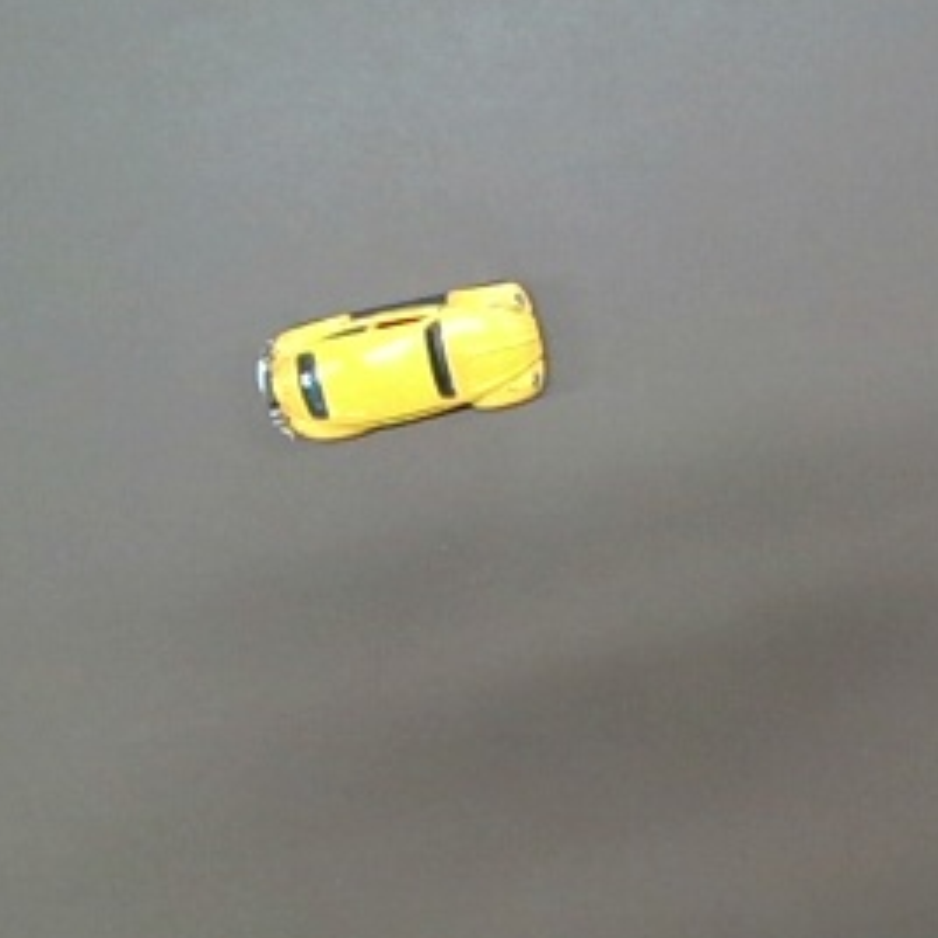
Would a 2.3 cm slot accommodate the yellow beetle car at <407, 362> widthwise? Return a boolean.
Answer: false
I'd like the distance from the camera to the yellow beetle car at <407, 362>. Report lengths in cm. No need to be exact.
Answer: about 51 cm
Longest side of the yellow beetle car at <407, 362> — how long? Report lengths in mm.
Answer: about 109 mm
